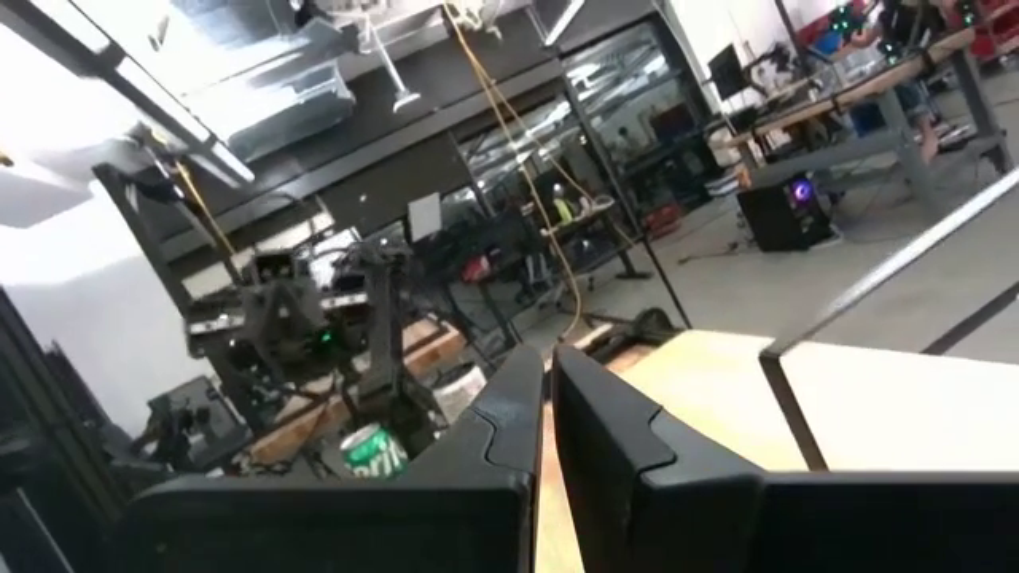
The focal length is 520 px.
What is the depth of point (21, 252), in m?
2.894
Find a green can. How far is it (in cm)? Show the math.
Position in the image: (374, 452)
Opposite edges: (349, 469), (395, 438)
Size in the image = √((395 − 349)² + (469 − 438)²) = 55 px
Physical size ≈ 6.8 cm
Distance from the camera = focal length × physical size / size in the image = 520 × 6.8 / 55 = 64.3 cm
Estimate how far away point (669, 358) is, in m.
0.612
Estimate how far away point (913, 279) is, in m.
2.075
